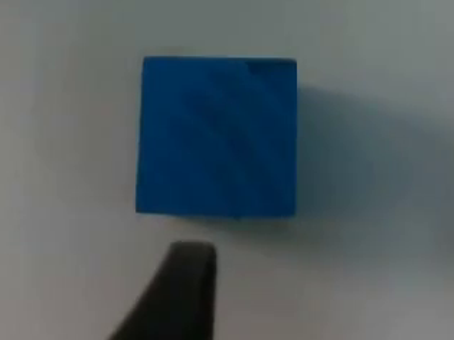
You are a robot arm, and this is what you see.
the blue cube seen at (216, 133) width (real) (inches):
2
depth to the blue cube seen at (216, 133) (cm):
27
